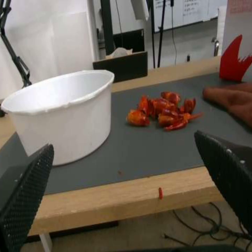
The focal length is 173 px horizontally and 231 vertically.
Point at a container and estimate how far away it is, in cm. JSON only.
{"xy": [63, 112], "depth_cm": 27.0}
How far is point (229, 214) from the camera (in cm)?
110.3
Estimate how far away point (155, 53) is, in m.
2.408
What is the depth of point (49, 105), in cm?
44.7
